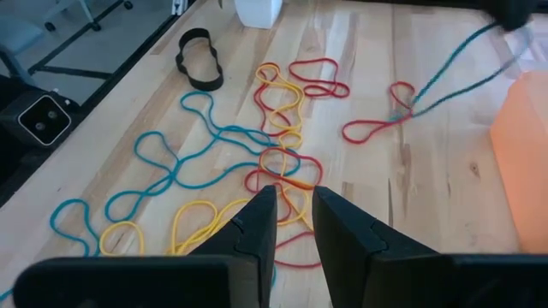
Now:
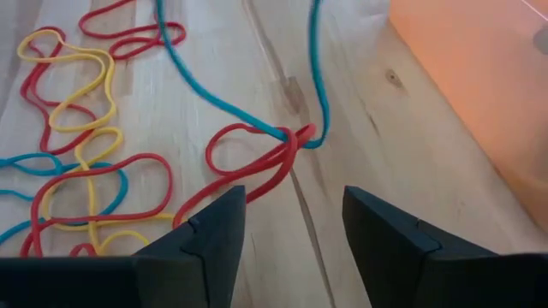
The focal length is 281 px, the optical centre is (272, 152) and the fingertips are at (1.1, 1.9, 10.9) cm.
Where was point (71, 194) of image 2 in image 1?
[275, 158]
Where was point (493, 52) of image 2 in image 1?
[542, 178]
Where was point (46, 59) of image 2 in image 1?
[268, 82]
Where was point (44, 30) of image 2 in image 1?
[270, 64]
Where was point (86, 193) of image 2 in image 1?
[282, 162]
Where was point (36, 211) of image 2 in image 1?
[261, 160]
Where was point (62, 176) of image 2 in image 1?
[273, 148]
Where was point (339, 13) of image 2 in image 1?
[455, 115]
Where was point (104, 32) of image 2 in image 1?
[302, 76]
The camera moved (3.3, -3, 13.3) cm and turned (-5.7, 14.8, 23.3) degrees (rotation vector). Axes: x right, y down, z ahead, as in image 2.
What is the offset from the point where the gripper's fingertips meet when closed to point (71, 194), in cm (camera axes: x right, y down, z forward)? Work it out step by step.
Match in image 1: (275, 158)
Lens distortion: small
Corrected for the turn = (275, 158) rotated by (5.7, -14.8, -23.3) degrees = (199, 144)
Parallax in x = 199 - 71 = 128 px
Pixels from centre = 199 - 272 = -73 px
Depth = (focal length · move right - pixels from centre · move ahead) / parallax = (281 · 3.3 - (-73) · 13.3) / 128 = (927.3 - (-970.9)) / 128 = 1898.2 / 128 = 14.8 cm
Right of the camera = (x - centre x) · depth / focal length = (71 - 272) · 14.8 / 281 = -10.6 cm
Down from the camera = (y - centre y) · depth / focal length = (194 - 152) · 14.8 / 281 = 2.2 cm
Offset = (right, down, depth) - fingertips = (-10.6, 2.2, 14.8) - (1.1, 1.9, 10.9) = (-11.7, 0.3, 3.9) cm
Would the fingertips close on that exact spot? no
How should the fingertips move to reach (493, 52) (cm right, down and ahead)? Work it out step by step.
Match in image 1: (542, 178)
Lens distortion: small
Corrected for the turn = (542, 178) rotated by (5.7, -14.8, -23.3) degrees = (417, 70)
Parallax in x = 417 - 493 = -76 px
Pixels from centre = 417 - 272 = 145 px
Depth = (focal length · move right - pixels from centre · move ahead) / parallax = (281 · 3.3 - 145 · 13.3) / (-76) = (927.3 - 1928.5) / (-76) = -1001.2 / (-76) = 13.2 cm
Right of the camera ≈ 10.6 cm
Down from the camera ≈ -4.8 cm
Offset = (right, down, depth) - fingertips = (10.6, -4.8, 13.2) - (1.1, 1.9, 10.9) = (9.5, -6.7, 2.3) cm
Would the fingertips close on that exact spot? no
